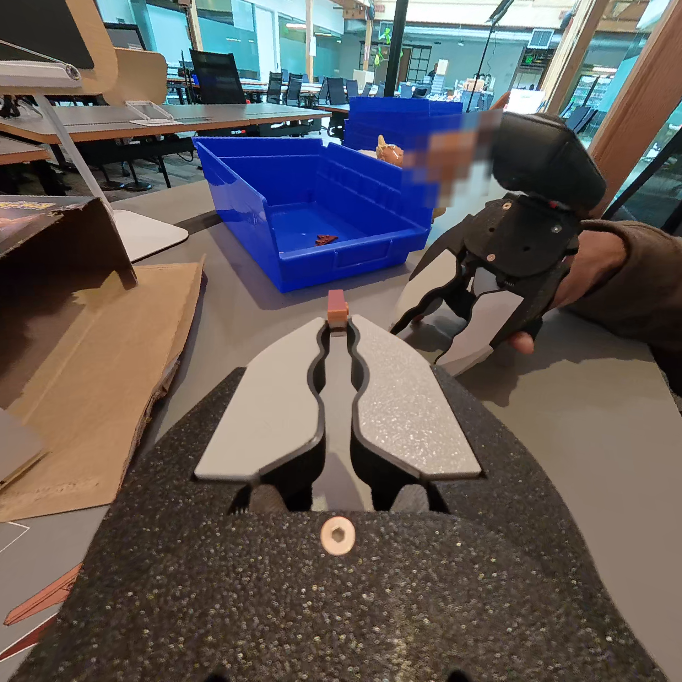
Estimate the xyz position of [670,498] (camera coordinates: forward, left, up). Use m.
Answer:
(0.184, -0.213, -0.102)

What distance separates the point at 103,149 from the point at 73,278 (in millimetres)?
1588

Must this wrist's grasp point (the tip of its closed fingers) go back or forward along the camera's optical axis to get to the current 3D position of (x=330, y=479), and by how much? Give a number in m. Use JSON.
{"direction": "forward", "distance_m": 0.033}

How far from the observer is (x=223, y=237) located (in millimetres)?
413

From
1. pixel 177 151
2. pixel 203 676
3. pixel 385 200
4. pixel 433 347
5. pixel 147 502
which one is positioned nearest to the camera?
pixel 203 676

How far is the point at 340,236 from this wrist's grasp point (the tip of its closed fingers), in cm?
33.7

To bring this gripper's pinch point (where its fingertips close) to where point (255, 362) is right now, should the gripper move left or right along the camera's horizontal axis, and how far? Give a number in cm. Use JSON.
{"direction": "left", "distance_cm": 2.8}

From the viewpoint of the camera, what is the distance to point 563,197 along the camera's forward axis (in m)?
0.171

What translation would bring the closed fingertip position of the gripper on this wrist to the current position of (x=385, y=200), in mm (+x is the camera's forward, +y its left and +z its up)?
(258, -64, 189)

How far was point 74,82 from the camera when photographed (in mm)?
320

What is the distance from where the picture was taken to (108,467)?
16.7 cm

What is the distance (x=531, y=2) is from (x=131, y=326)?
24.686 feet

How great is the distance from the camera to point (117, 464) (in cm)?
16.8

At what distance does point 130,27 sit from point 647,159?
14.381 ft

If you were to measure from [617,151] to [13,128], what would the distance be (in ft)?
8.293

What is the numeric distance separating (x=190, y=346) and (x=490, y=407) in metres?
0.255

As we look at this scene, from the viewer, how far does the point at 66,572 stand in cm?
13.2

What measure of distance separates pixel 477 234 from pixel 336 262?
0.138 meters

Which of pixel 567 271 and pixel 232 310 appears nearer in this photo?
pixel 567 271

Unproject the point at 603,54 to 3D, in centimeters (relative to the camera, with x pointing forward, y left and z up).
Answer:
(427.8, -392.2, 428.3)

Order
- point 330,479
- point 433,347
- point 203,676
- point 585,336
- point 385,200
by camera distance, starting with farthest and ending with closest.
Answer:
point 385,200 > point 585,336 > point 433,347 > point 330,479 > point 203,676

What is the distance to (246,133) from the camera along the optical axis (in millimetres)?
2176

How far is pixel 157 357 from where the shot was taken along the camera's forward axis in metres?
0.230

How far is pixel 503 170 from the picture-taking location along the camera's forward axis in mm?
156

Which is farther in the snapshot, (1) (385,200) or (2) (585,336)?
(1) (385,200)

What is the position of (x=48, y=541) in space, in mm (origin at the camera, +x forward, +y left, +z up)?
(140, 143, -98)
